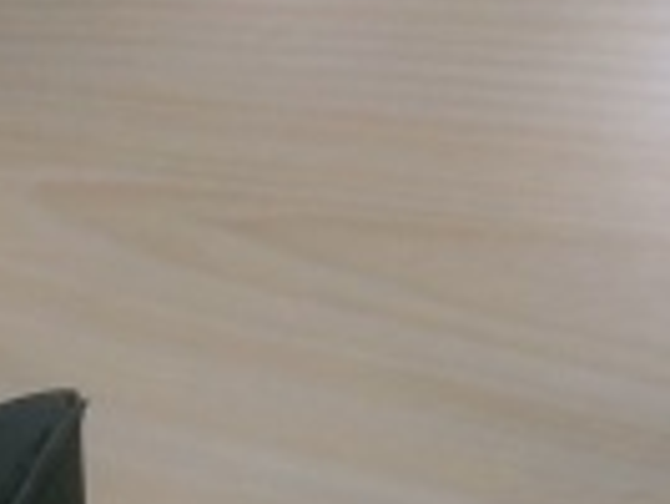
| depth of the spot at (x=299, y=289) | 9 inches |
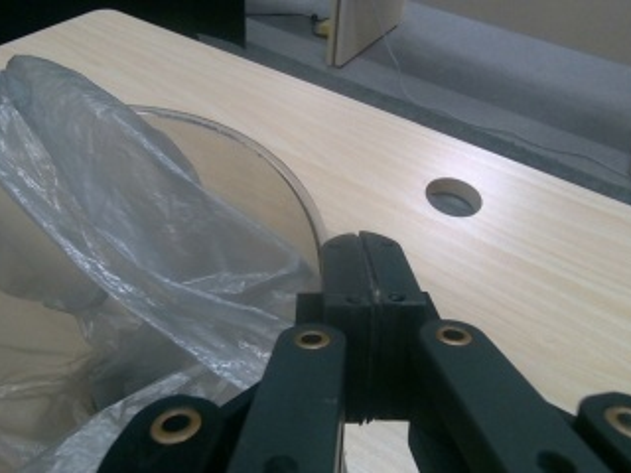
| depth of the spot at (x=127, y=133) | 6 inches |
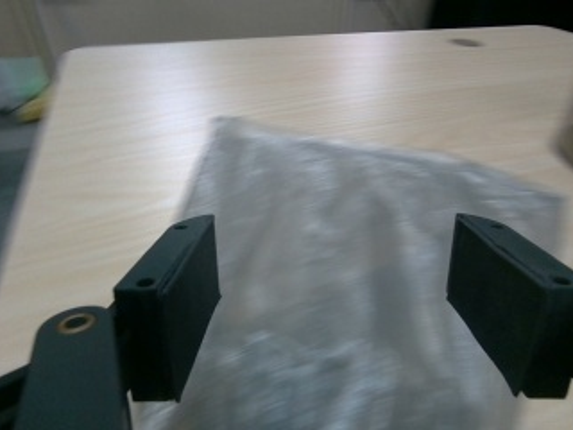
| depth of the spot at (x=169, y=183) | 10 inches |
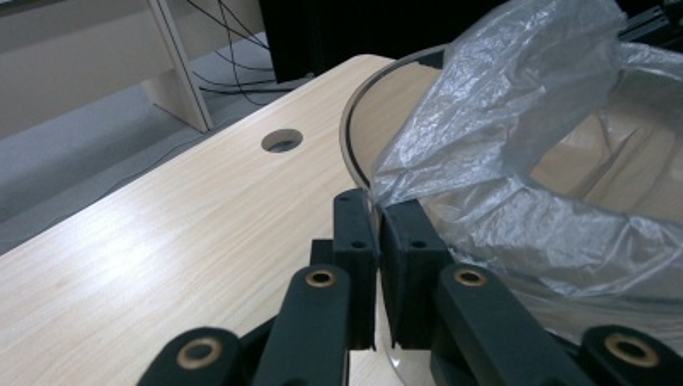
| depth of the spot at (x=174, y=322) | 11 inches |
